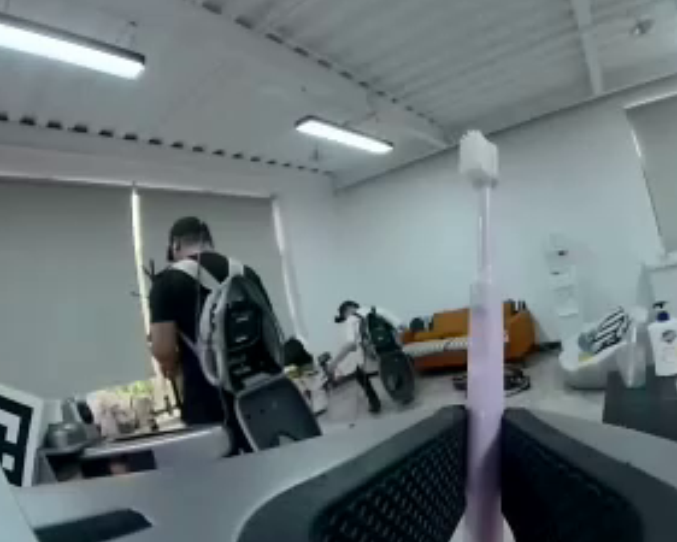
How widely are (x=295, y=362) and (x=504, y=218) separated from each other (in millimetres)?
2934

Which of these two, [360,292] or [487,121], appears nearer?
[487,121]

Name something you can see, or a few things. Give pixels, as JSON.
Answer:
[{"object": "toothbrush", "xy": [480, 405]}]

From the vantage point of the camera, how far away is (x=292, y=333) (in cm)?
481.7

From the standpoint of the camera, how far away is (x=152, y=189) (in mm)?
3771

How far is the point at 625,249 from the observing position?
2.907 metres

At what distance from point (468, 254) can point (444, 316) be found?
82.0 centimetres

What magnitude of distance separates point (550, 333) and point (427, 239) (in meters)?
1.884

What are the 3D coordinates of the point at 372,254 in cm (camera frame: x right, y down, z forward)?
(44.6, -22.5, 502.7)

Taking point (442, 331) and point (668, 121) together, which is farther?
point (442, 331)

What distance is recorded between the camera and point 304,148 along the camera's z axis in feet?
14.061

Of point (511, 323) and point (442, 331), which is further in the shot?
point (442, 331)

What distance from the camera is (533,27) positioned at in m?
2.118

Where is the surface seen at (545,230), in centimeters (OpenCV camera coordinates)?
(220.5, -42.4, 347.2)

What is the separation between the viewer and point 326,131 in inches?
117.31

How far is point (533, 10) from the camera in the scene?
76.01 inches

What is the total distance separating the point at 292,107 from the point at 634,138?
3495 mm

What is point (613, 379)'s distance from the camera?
0.780 meters
